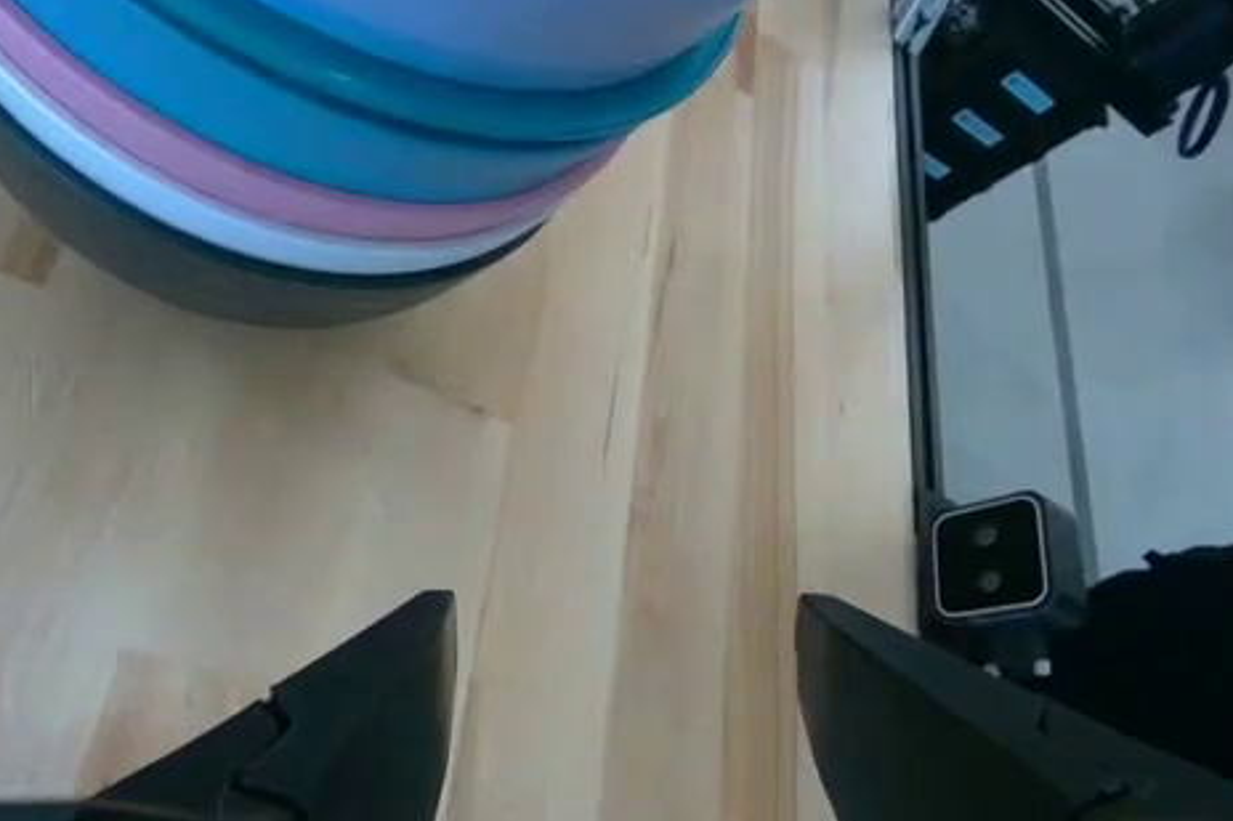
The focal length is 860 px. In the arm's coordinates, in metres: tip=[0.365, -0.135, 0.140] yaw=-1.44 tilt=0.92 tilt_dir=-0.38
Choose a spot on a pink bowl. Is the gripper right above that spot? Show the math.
Pink bowl: pixel (256, 189)
Going straight down, the gripper lands at: (303, 742)
Offset right in the picture ~ -0.050 m
Offset up in the picture ~ 0.065 m
Picture right, in the arm's axes = (cos(yaw), sin(yaw)) = (cos(-1.44), sin(-1.44)) = (0.130, -0.991)
Picture up, in the arm's axes = (-sin(yaw), cos(yaw)) = (0.991, 0.130)
Move = offset right * picture right + offset up * picture up = -0.050 * (0.130, -0.991) + 0.065 * (0.991, 0.130) = (0.058, 0.058) m
Target = tip + move = (0.365, -0.135) + (0.058, 0.058) = (0.423, -0.077) m
Distance to move = sqrt(0.058**2 + 0.058**2) = 0.082 m
Lined up (within 0.02 m)? 0.082 >= 0.02, so no
